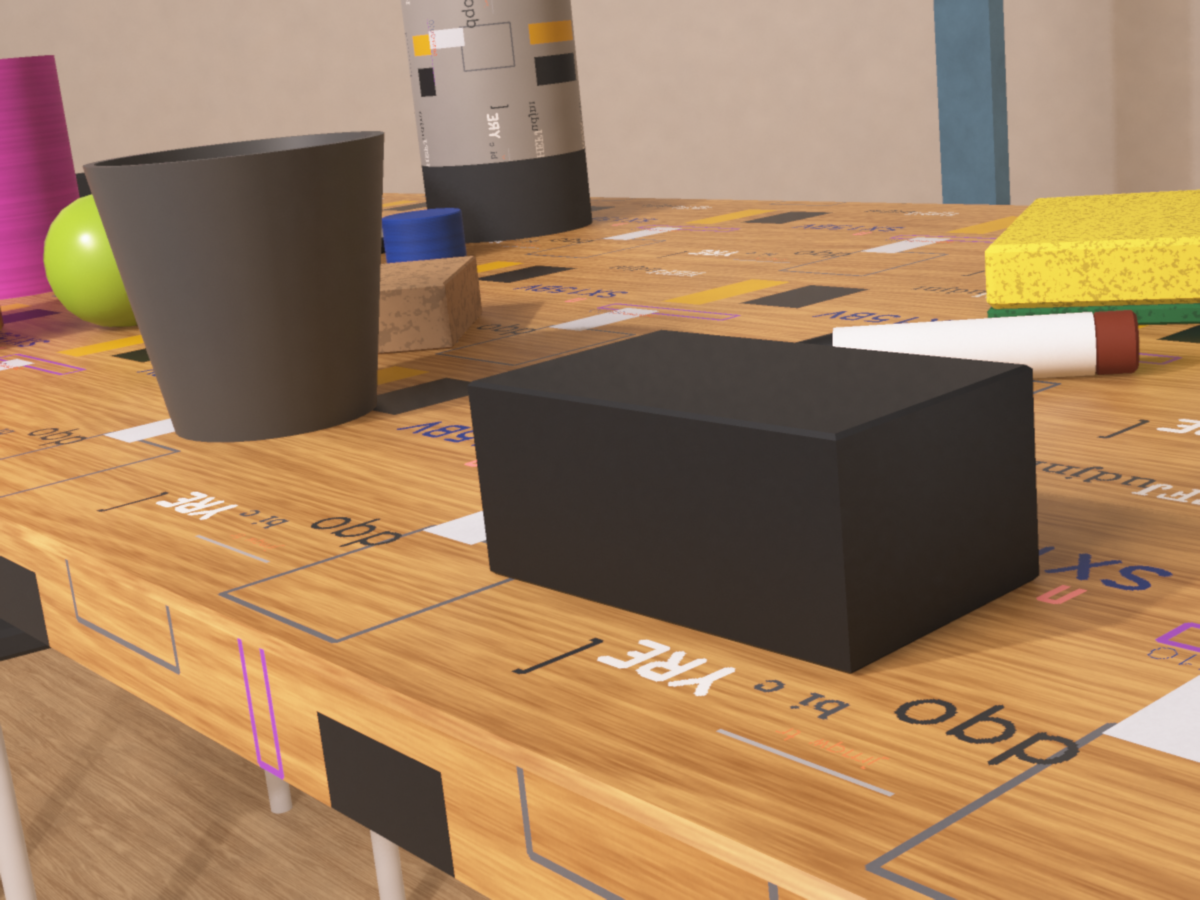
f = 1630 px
(1) Which one is more in the foreground, the cup at [253, 278] or the cylinder at [424, 235]?
Solution: The cup.
(2) Which object lies further away from the lens, point [1183, 772] or the box at [764, 487]?
Solution: The box at [764, 487].
(3) Distance of point [818, 471] from camera < 60 centimetres? Return a boolean.
Solution: True
(4) How far off is point [818, 471] from point [226, 366] (cm)?
Solution: Approx. 23.8 centimetres.
(5) Point [386, 296] further away than point [592, 523]? Return a boolean.
Solution: True
(6) how far away is point [1149, 743] from the camera in this shot
I need it in cm.
Solution: Approx. 22.0 centimetres.
(7) Give me the depth of point [218, 148]. I need it in cm.
Solution: Approx. 49.4 centimetres.
(8) camera to point [226, 366] distance pls
I need it in cm.
Solution: Approx. 44.1 centimetres.
